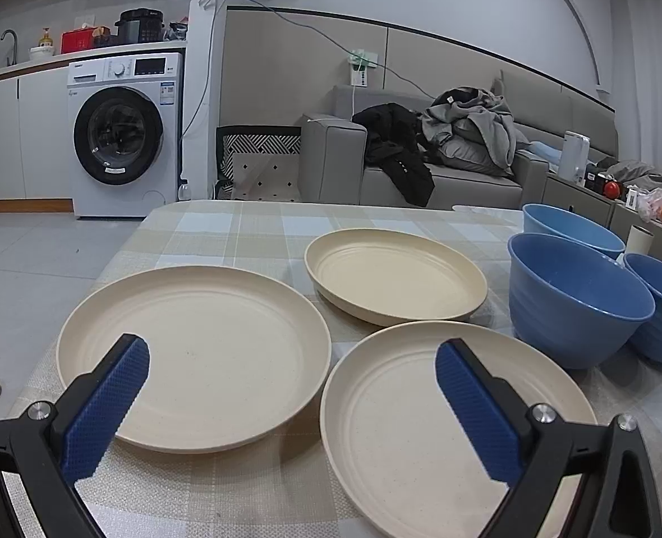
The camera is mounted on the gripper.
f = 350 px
what depth is the spot at pixel (522, 245) at
1.2 ft.
Is the spot at pixel (527, 78) nearer the camera than the spot at pixel (4, 298), or is it the reverse?
The spot at pixel (4, 298).
depth check: the spot at pixel (182, 43) beyond the spot at pixel (418, 17)? (Y/N)
N.
How far is the spot at pixel (390, 205) away from the spot at pixel (527, 78)?
6.8 ft.
What is the Euclidean distance between the spot at pixel (418, 17) and the spot at pixel (182, 43)?
5.8 ft.
Depth reading at the spot at pixel (390, 205)?
6.8 ft.
Depth reading at the spot at pixel (528, 7)?
7.1 ft.
How far is the spot at pixel (522, 245) located from the spot at pixel (4, 298)?
6.0 ft.
